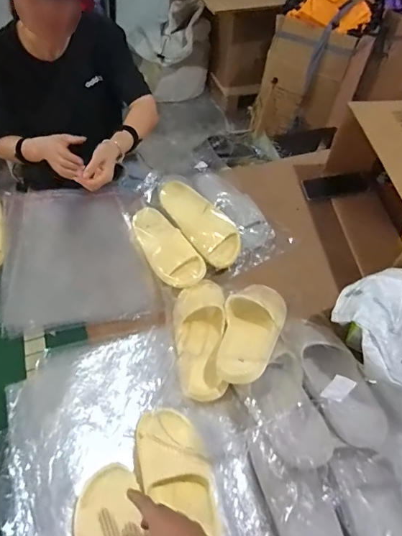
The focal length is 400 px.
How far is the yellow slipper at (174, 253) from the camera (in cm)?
92.9
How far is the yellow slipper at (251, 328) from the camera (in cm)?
76.6
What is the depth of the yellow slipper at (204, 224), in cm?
93.7
